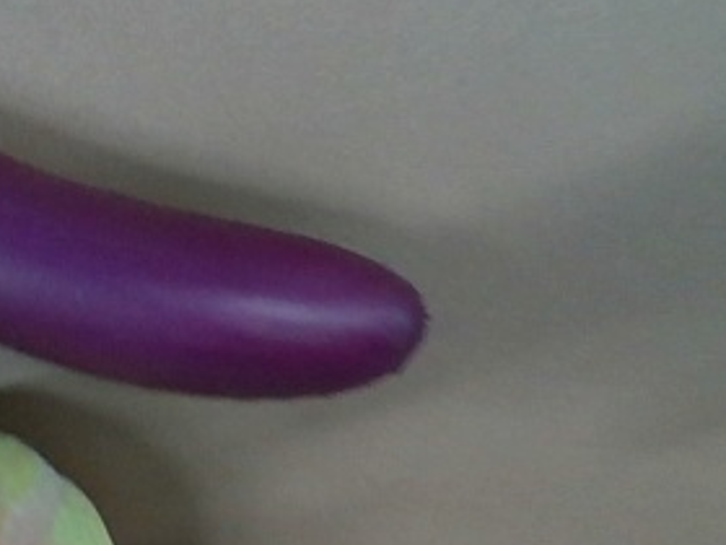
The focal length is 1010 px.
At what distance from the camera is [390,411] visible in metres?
0.250

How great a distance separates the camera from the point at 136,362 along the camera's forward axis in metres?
0.205

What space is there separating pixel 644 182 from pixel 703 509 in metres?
0.085

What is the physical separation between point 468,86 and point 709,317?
0.260ft

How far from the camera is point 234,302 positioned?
0.667 feet

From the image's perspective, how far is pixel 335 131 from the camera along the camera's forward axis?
0.232m

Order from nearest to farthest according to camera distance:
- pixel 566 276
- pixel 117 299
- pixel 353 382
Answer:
pixel 117 299, pixel 353 382, pixel 566 276

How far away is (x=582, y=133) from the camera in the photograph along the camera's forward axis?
23.7 cm

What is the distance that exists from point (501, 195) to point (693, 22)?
5.2 cm

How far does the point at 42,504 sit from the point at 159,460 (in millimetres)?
41

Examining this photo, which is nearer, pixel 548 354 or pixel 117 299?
pixel 117 299

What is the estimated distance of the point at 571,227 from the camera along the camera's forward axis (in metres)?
0.242

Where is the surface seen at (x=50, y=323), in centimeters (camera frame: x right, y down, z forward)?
(-6.4, 1.0, 20.0)

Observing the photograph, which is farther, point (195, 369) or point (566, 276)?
point (566, 276)

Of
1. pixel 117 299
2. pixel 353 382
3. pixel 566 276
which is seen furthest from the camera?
pixel 566 276

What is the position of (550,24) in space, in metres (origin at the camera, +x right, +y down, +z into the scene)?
(0.039, -0.052, 0.230)

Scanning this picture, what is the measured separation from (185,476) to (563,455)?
0.310 feet

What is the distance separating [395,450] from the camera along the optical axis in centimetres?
25.3

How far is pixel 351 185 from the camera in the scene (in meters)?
0.236

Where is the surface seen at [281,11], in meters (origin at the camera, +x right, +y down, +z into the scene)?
(-0.018, -0.056, 0.224)

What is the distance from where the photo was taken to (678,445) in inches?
10.17

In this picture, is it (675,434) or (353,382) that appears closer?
(353,382)
